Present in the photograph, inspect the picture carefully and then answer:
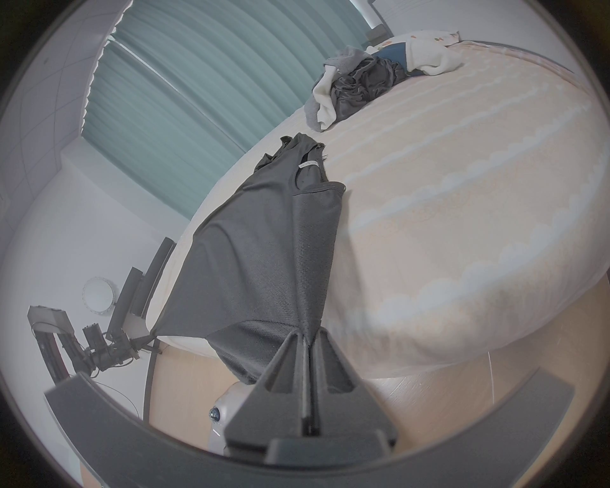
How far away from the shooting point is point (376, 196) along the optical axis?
14.9 cm

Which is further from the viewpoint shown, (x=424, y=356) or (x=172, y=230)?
(x=172, y=230)

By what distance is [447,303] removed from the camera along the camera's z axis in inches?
2.94

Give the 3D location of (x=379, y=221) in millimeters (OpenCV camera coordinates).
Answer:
(64, -19, 133)

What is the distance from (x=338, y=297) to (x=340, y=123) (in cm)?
37.8

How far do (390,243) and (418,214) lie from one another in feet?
0.110

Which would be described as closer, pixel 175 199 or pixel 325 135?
pixel 325 135

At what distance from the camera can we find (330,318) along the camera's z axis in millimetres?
118

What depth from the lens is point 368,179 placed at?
16.9 cm

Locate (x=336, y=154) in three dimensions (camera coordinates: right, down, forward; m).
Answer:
(0.052, -0.147, 0.246)

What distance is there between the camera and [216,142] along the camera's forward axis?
1.494 meters

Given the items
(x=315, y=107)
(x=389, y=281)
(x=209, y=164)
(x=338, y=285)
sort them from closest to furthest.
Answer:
(x=389, y=281) → (x=338, y=285) → (x=315, y=107) → (x=209, y=164)

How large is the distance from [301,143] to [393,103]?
0.208 metres

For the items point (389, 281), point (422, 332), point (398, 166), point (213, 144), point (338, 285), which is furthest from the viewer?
point (213, 144)

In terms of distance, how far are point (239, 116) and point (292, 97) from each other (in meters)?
0.544

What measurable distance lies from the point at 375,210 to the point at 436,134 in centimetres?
13.3

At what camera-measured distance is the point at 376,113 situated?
249mm

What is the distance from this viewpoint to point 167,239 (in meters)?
2.021

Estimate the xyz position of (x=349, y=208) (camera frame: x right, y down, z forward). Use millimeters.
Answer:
(46, -37, 162)

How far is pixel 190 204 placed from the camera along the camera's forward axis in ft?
7.137

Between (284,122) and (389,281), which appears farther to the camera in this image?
(284,122)

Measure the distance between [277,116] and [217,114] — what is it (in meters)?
0.620

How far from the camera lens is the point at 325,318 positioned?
12.0 cm
